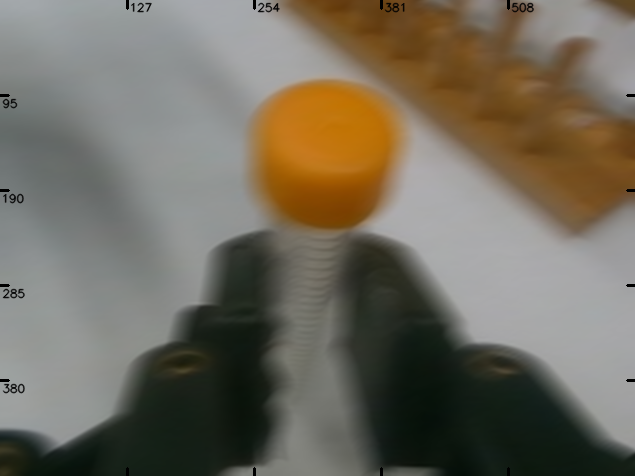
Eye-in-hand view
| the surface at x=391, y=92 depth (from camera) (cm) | 30.9 |
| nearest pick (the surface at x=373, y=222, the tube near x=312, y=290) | tube near x=312, y=290 |
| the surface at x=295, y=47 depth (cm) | 33.7 |
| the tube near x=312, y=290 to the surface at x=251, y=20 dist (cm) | 30.9 |
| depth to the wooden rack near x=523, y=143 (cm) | 26.3 |
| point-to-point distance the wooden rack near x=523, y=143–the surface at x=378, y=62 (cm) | 9.3 |
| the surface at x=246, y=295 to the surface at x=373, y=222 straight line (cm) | 18.0 |
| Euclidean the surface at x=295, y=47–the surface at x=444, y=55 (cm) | 10.1 |
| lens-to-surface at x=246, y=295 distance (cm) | 8.0 |
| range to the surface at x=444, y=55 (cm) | 27.7 |
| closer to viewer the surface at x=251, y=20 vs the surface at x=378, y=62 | surface at x=378, y=62 |
